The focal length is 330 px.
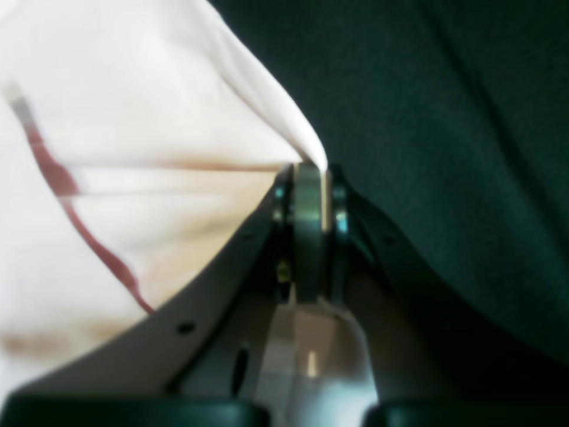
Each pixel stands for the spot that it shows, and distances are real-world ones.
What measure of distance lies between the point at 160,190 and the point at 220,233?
2.6 centimetres

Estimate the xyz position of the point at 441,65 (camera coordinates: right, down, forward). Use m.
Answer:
(0.064, -0.061, 0.127)

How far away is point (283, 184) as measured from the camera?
0.102m

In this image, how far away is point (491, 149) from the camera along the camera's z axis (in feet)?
0.412

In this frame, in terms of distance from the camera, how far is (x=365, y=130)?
12.7 cm

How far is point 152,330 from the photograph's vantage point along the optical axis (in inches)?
2.32

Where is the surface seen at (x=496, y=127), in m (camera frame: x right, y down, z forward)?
(0.088, -0.035, 0.126)

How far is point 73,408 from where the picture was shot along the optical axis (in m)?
0.040

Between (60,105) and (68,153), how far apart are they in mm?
17

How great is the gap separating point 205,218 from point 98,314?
0.161 feet

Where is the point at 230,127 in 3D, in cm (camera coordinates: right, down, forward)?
(-1.8, -3.0, 11.7)

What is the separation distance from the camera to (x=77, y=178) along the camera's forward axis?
120mm

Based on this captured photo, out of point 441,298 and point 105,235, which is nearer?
point 441,298

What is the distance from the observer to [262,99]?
0.115 m

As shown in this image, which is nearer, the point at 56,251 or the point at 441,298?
the point at 441,298

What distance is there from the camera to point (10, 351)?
0.393 ft

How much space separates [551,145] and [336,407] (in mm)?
135

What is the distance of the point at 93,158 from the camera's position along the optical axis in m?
0.119

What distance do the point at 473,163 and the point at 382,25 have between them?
67 millimetres

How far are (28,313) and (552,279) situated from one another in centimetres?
19.6

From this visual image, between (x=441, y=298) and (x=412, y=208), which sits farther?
(x=412, y=208)
